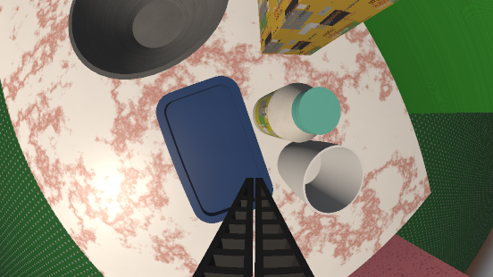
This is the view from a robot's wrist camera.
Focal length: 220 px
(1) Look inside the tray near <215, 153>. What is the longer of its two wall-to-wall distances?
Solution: 12.8 cm
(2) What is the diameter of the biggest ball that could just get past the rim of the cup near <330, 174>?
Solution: 5.7 cm
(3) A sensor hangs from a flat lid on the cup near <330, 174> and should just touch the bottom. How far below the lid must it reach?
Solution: 7.7 cm
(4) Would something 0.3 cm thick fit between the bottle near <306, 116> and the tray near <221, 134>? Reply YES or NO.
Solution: YES
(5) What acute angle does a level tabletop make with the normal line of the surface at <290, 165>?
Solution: 2 degrees
